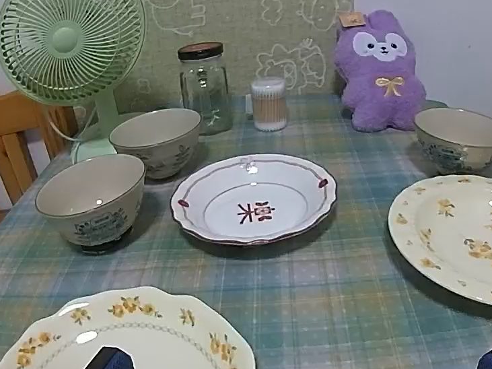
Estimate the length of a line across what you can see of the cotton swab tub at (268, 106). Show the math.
Actual span ≈ 8.5 cm
Opposite edges: (267, 77), (271, 131)
Apparent span = √((271 − 267)² + (131 − 77)²) = 54 px
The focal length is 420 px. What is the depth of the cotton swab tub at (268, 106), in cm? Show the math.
Depth = focal length × actual span ÷ apparent span = 420 × 8.5 ÷ 54 = 66.1 cm
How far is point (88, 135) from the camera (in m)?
0.622
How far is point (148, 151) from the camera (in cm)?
46.0
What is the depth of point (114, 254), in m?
0.404
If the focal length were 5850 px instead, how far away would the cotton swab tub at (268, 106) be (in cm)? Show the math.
Depth = focal length × actual span ÷ apparent span = 5850 × 8.5 ÷ 54 = 920.8 cm
